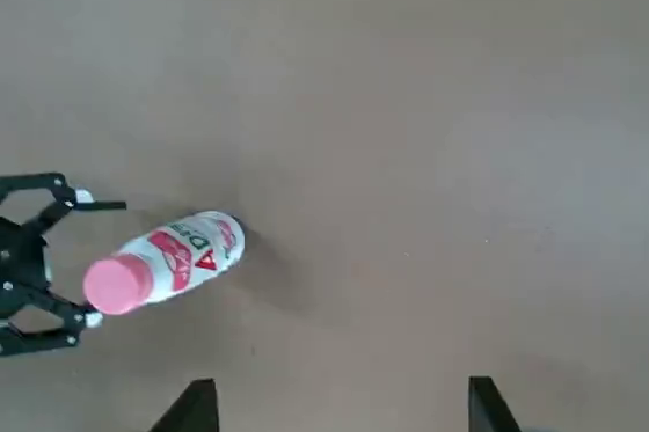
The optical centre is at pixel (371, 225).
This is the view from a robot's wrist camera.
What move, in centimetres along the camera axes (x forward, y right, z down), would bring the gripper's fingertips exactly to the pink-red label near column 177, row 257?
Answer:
(18.8, -14.0, -3.0)
